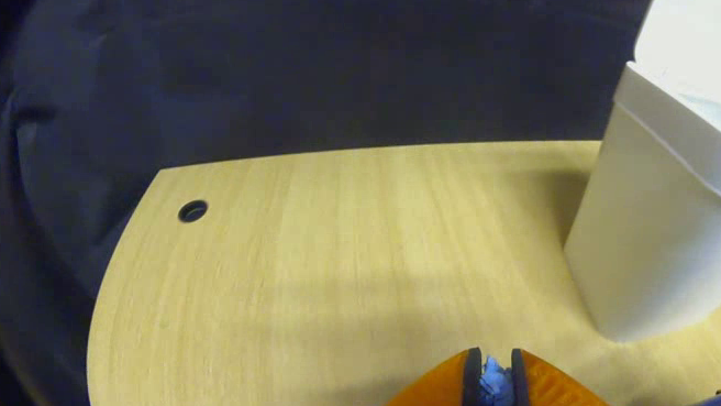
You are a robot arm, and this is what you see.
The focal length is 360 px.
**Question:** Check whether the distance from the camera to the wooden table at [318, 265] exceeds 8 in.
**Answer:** Yes

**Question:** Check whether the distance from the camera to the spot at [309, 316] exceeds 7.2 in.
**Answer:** Yes

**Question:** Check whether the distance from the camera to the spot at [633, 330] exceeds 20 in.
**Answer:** No

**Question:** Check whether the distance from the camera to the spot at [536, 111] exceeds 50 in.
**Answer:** No

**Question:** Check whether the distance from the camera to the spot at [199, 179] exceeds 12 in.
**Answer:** Yes

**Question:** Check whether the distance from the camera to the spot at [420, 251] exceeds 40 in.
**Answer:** No

